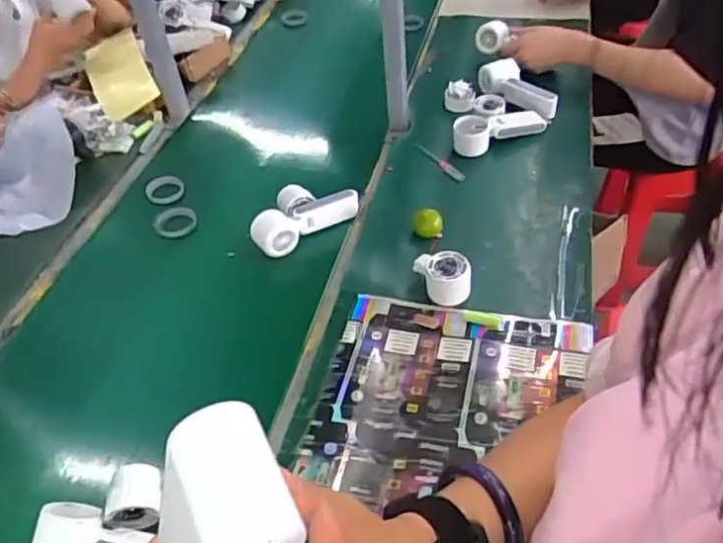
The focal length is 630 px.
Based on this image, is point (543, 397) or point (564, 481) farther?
point (543, 397)

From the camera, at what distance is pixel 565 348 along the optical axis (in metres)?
0.76

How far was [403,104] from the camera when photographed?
110.4cm

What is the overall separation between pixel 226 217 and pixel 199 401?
31.1 cm

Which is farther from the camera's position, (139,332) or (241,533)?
(139,332)

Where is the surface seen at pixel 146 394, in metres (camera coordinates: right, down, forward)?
(-0.351, 0.201, 1.059)

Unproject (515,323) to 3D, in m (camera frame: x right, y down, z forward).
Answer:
(0.196, 0.066, 0.792)

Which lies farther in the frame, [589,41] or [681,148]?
[681,148]

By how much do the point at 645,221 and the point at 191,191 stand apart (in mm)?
1127

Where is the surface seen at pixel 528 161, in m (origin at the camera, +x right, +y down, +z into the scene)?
(0.272, -0.178, 1.012)

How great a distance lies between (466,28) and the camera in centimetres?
132.8

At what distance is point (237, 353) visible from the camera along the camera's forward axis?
1069 mm

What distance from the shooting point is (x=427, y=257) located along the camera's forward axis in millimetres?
834

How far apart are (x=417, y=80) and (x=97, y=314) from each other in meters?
0.71

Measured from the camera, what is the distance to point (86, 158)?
1113 millimetres

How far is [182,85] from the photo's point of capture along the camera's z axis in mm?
1235

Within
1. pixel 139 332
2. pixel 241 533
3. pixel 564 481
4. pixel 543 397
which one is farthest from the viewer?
pixel 139 332

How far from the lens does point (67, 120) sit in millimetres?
1098

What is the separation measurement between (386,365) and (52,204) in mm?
616

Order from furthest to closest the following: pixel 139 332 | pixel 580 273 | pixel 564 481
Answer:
pixel 139 332 > pixel 580 273 > pixel 564 481

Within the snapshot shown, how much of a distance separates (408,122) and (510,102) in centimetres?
18.1

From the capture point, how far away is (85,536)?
63.5 centimetres

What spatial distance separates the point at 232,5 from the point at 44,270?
0.80 meters
